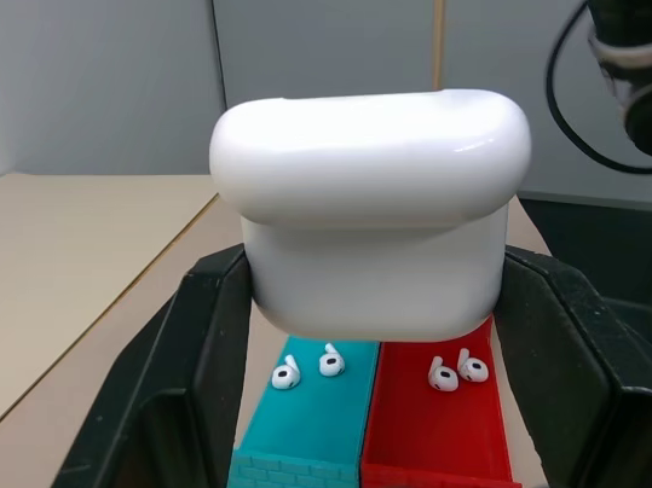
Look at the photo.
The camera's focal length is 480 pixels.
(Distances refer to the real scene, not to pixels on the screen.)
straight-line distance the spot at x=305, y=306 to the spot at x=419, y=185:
3.5 cm
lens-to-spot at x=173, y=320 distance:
7.0 cm
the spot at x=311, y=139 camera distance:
7.4 cm
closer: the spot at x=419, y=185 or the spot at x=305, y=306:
The spot at x=419, y=185
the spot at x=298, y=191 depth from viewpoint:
7.5 cm
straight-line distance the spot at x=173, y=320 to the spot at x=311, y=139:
3.4 cm
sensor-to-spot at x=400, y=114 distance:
7.4 cm
